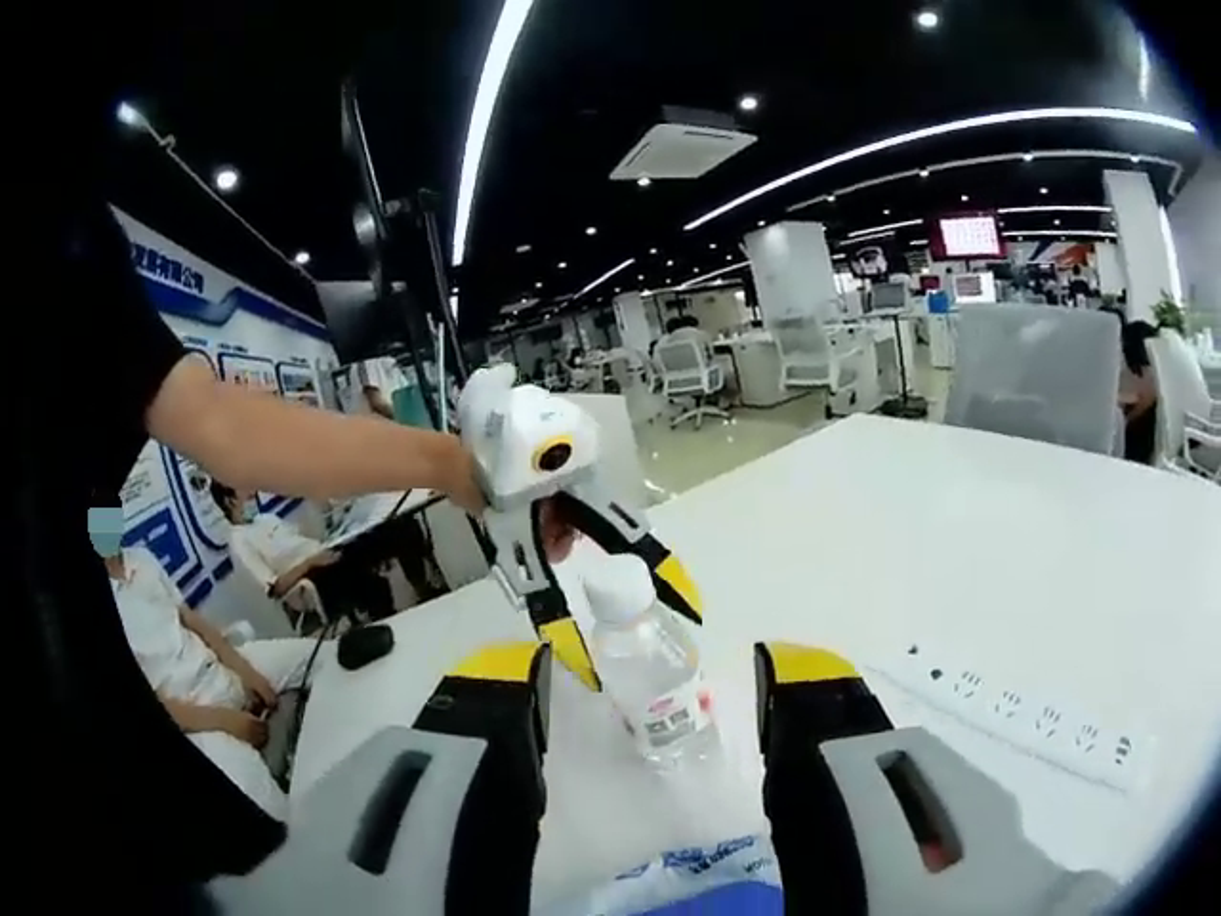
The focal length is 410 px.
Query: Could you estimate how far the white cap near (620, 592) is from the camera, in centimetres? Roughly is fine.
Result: 19
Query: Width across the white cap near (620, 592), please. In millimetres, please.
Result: 33
